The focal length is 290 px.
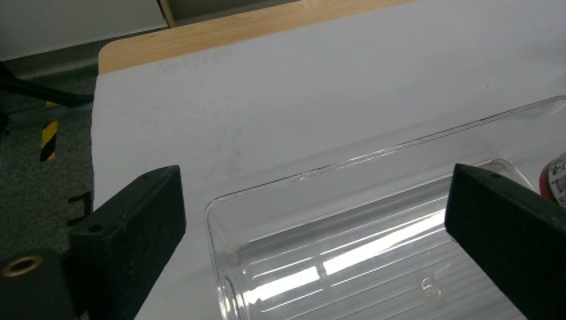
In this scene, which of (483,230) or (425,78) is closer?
(483,230)

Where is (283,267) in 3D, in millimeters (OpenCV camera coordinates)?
(0, 79, 213)

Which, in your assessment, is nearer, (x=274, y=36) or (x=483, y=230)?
(x=483, y=230)

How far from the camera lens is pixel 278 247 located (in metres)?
0.222

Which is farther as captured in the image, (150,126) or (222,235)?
(150,126)

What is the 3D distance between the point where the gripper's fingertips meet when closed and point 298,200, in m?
0.132

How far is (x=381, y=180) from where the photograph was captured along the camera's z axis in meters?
0.251

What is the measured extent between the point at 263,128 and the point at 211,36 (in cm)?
19.9

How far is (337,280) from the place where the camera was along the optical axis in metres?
0.207

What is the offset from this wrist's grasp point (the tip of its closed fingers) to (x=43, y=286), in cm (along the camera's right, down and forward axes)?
(-5.3, 1.5, -6.1)

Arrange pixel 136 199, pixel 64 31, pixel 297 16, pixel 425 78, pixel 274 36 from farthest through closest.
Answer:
pixel 64 31 > pixel 297 16 > pixel 274 36 > pixel 425 78 > pixel 136 199

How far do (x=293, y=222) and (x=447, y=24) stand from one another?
0.338m

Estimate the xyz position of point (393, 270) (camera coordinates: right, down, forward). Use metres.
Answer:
(0.080, 0.080, 0.210)

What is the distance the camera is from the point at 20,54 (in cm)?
116.2

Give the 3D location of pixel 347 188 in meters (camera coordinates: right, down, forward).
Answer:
(0.055, 0.024, 0.248)

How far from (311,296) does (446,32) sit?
35.9 cm

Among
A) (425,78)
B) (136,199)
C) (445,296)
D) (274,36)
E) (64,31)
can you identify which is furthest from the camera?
(64,31)

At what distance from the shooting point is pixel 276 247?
0.222m

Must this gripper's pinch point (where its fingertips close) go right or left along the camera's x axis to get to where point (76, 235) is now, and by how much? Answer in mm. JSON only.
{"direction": "left", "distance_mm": 52}

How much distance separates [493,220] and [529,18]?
453 mm

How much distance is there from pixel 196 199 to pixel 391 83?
0.779ft

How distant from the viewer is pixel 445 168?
0.842 feet

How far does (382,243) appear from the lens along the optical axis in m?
0.221

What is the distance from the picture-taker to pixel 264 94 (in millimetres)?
313

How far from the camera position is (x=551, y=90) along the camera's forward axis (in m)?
0.308

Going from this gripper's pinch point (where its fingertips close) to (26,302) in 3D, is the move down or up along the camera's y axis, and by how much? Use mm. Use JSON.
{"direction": "down", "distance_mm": 17}

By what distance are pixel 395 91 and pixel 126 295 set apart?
0.311m
